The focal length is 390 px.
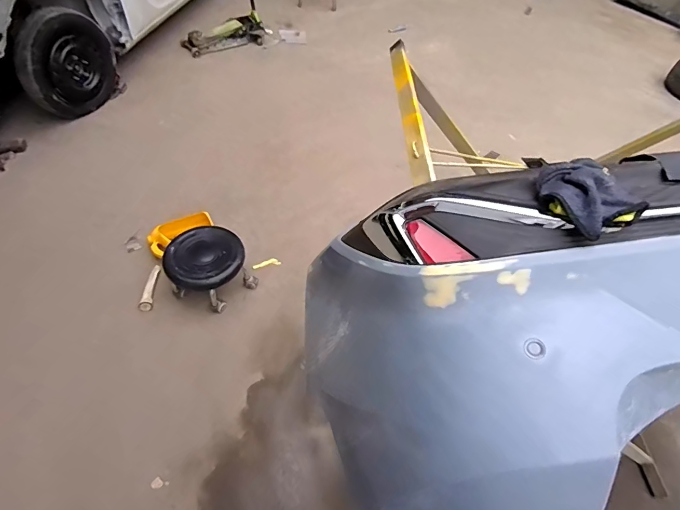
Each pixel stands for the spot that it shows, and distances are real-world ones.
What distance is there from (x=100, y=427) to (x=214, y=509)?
0.46 m

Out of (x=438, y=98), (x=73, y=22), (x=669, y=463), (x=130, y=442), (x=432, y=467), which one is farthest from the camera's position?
(x=438, y=98)

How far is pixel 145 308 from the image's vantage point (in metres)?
1.53

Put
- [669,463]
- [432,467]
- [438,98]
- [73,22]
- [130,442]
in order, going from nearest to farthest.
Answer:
1. [432,467]
2. [130,442]
3. [669,463]
4. [73,22]
5. [438,98]

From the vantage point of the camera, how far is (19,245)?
5.487ft

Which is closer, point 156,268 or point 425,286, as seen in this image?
point 425,286

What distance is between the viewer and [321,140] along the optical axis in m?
2.31

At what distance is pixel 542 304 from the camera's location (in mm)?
505

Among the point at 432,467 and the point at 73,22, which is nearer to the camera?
the point at 432,467

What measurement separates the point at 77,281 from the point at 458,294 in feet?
5.30

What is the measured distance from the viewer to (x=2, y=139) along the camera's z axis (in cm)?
193.0

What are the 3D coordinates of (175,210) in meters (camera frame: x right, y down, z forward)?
(-0.761, -0.207, 1.789)

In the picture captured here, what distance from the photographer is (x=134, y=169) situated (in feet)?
6.10

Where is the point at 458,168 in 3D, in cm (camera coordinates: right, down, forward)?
(25.6, -18.8, 83.6)

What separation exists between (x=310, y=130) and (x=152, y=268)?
1.26 m

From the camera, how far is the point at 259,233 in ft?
6.07

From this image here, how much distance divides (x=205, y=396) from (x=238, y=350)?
0.664ft

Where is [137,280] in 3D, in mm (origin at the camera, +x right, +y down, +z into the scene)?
(-829, 105, 1584)

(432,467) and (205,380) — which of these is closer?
(432,467)

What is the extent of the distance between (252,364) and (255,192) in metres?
0.91

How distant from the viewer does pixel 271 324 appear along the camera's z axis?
160.6 cm

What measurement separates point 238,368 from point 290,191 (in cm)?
97.0

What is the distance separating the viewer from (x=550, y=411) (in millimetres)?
472
